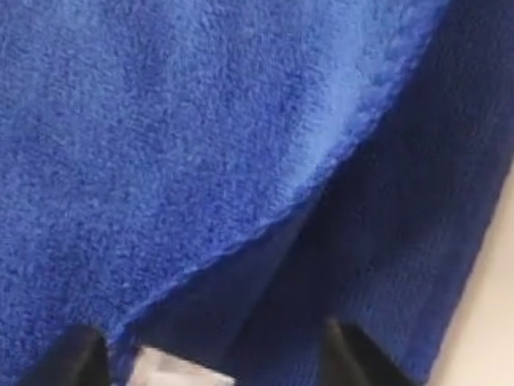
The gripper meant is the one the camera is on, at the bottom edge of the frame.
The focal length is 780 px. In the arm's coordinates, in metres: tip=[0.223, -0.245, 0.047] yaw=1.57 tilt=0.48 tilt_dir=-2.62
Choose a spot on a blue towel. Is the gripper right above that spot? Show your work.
Blue towel: at (183, 88)
Going straight down, the gripper lands at: (220, 373)
Error right in the image ≈ -0.010 m
Error up in the image ≈ 0.049 m
Image right, in the arm's axes = (cos(yaw), sin(yaw)) = (cos(1.57), sin(1.57)) = (0.001, 1.000)
Image up, in the arm's axes = (-sin(yaw), cos(yaw)) = (-1.000, 0.001)
Move = error right × image right + error up × image up = -0.010 × (0.001, 1.000) + 0.049 × (-1.000, 0.001) = (-0.049, -0.010) m
Target = tip + move = (0.223, -0.245) + (-0.049, -0.010) = (0.174, -0.255) m
Length of the move = √((-0.049)² + (-0.010)²) = 0.050 m
Lined up (within 0.02 m)? 0.050 ≥ 0.02, so no
